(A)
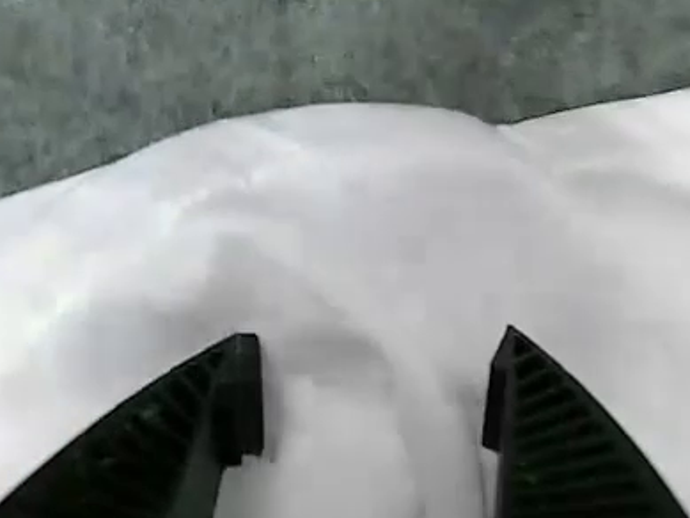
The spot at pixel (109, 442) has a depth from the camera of 10 centimeters.
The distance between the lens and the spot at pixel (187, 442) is 11 centimeters.
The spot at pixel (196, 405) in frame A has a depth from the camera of 11 centimeters.
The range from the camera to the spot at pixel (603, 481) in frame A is 10 centimeters.
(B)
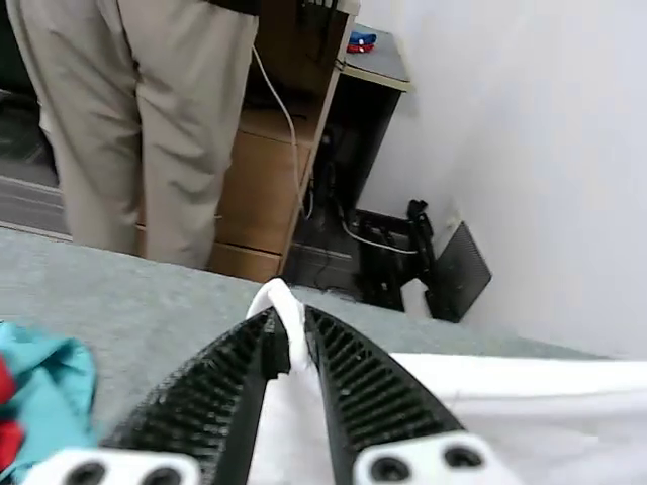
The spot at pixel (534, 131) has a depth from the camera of 91 centimeters.
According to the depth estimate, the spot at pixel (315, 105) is 101 centimeters from the camera.
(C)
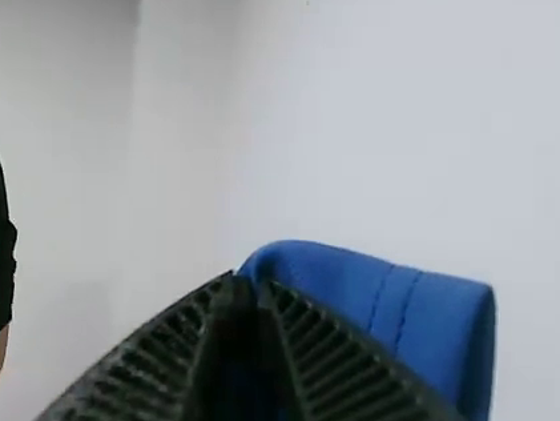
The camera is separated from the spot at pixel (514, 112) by 59 centimeters.
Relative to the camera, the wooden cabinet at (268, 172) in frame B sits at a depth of 96 centimeters.
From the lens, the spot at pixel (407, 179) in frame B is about 136 centimeters away.
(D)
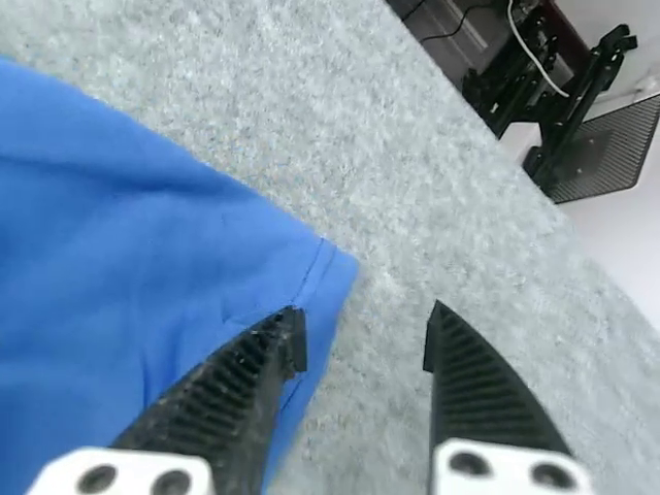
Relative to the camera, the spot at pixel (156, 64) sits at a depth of 18 centimeters.
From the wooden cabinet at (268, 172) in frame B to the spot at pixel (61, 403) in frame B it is 63 centimeters.
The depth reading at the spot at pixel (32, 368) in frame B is 43 centimeters.
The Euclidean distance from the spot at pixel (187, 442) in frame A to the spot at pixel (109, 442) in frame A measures 1 centimeter.
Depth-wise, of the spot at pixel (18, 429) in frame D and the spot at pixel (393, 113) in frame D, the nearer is the spot at pixel (18, 429) in frame D.
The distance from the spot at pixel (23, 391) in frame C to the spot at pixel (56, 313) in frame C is 20 centimeters.
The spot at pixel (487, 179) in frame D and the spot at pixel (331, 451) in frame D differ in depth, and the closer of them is the spot at pixel (331, 451) in frame D.
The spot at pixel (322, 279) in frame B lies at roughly 136 centimeters from the camera.
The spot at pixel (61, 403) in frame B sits 41 centimeters from the camera.
